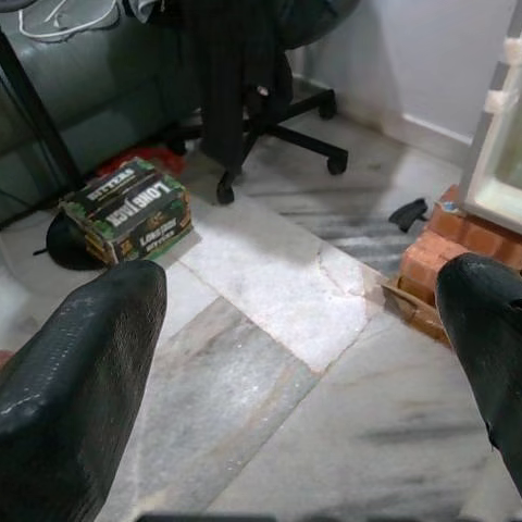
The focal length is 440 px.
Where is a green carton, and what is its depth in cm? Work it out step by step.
Location: (129, 210)
Edges: (86, 242), (180, 183)
Span in pixels = √((180 − 86)² + (242 − 183)²) = 111 px
True span ≈ 25.3 cm
Distance from the camera = focal length × true span / span in pixels = 440 × 25.3 / 111 = 100.3 cm
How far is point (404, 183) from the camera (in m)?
1.20
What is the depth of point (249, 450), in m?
0.77
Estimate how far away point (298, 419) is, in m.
0.80
